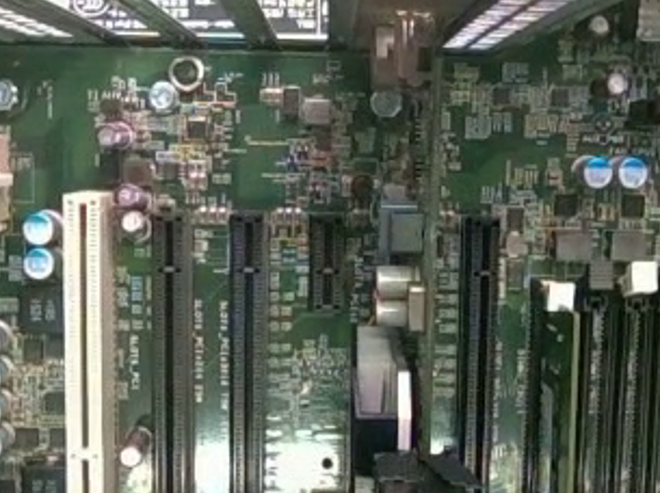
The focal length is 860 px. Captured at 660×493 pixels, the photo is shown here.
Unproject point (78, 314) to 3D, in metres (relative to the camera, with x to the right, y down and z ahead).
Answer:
(-0.063, 0.017, 0.220)

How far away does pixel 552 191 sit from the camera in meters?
0.228

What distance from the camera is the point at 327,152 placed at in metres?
0.227

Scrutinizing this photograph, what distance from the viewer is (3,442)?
231 millimetres

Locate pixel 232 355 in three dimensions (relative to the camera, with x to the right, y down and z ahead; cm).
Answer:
(-2.6, 2.9, 23.3)

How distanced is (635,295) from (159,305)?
126 millimetres

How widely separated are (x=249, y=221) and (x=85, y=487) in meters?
0.081

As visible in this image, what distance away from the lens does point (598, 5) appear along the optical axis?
0.136 meters

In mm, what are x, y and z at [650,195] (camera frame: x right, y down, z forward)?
(88, -14, 228)

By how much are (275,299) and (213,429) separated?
39 mm

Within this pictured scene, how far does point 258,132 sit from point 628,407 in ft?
0.414

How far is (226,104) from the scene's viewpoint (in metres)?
0.226

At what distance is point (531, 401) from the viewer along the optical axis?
9.22 inches

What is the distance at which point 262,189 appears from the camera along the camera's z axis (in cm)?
22.8

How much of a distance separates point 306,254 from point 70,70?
7.8 centimetres

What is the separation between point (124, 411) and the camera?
0.763 ft

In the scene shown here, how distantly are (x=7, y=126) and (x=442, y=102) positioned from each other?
0.114 metres

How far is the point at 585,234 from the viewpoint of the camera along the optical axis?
227 mm
